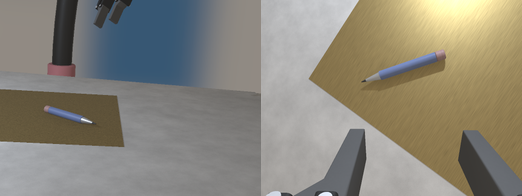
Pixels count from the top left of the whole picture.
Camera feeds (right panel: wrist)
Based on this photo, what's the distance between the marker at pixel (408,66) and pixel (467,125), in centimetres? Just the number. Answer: 11.9
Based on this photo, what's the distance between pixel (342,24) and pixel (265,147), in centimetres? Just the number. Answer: 26.1
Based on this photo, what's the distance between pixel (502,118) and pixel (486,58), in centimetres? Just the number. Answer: 8.7
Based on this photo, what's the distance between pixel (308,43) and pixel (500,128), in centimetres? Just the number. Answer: 34.5
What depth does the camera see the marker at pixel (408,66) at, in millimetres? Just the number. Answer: 283
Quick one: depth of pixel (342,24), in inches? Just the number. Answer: 13.4
